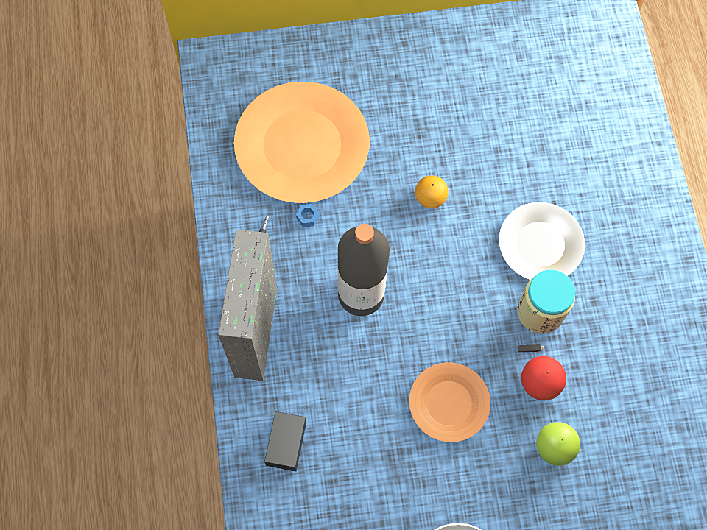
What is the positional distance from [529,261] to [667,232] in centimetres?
28.0

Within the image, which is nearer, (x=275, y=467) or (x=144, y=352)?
(x=275, y=467)

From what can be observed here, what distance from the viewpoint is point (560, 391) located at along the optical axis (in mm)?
1898

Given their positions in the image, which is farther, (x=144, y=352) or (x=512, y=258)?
(x=144, y=352)

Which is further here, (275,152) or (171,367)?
(171,367)

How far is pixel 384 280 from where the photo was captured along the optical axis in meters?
1.881

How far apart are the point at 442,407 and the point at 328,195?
46.6 cm

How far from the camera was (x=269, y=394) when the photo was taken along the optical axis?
1938 millimetres

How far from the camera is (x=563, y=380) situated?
1892 mm

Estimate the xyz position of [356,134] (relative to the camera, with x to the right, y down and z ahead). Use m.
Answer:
(0.005, -0.260, 2.111)

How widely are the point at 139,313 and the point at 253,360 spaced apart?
1.168 meters

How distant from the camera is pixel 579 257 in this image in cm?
202.2

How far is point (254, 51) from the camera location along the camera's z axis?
2190mm

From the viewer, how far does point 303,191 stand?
81.41 inches

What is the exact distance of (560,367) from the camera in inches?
74.61

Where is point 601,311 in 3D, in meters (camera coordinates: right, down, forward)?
(0.468, 0.088, 2.001)

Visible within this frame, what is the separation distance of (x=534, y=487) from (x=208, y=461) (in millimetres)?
1132
